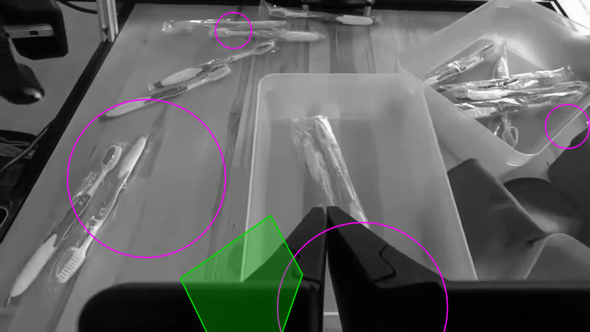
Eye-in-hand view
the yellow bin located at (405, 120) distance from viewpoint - 36.9 cm
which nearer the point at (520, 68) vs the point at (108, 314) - the point at (108, 314)
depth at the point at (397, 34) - 48.6 cm
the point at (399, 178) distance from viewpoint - 34.7 cm
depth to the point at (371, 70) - 44.3 cm
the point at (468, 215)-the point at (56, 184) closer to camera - the point at (468, 215)
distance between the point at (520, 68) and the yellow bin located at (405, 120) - 22.7 cm
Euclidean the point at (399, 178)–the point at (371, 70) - 18.3 cm
